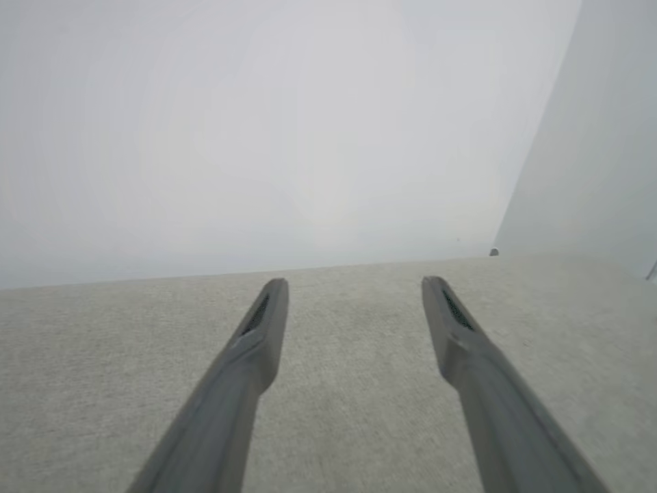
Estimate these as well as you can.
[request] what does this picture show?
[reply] it shows two grey gripper fingers over a plain greyish surface, with pale walls behind it.
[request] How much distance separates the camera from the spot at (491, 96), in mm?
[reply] 536 mm
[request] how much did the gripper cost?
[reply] i can't tell its price from a photo.
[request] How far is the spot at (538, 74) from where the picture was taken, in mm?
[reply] 548 mm
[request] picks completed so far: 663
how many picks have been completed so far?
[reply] 663 picks have been completed so far.
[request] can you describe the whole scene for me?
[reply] two grey gripper fingers reach in from the bottom of the view over a plain, speckled grey-beige surface. behind it are pale, blank walls that meet toward the right, with a small dark thing near the corner. there's nothing between the fingers.
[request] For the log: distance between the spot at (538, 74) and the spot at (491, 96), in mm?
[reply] 107 mm
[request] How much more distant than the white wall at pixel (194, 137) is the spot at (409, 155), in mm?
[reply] 115 mm
